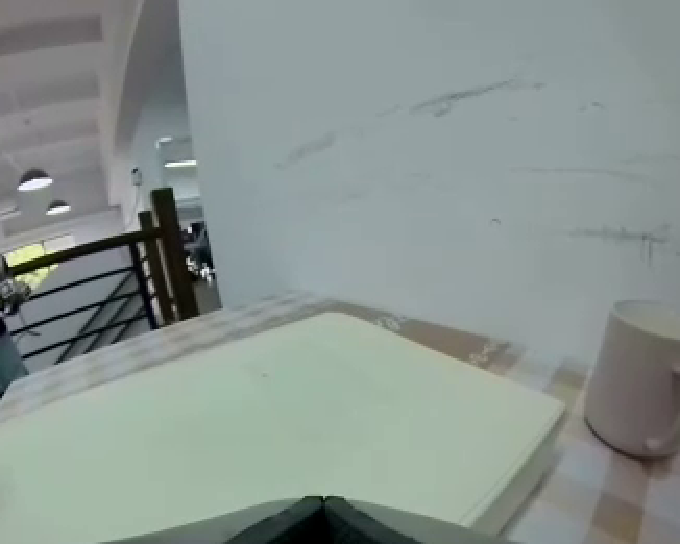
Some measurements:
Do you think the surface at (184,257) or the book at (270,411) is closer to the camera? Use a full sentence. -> Comparing the surface at (184,257) and the book at (270,411), the smaller distance from the camera belongs to the book at (270,411).
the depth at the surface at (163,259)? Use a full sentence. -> The surface at (163,259) appears at a camera distance of 214.0 cm.
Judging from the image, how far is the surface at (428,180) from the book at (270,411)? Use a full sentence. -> The actual distance between the surface at (428,180) and the book at (270,411) is close to 35.1 cm.
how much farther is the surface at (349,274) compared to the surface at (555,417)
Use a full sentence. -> With the surface at (555,417) set to zero depth, the surface at (349,274) sits at 42.5 cm.
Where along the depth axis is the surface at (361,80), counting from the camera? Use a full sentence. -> The depth at the surface at (361,80) is 45.7 cm.
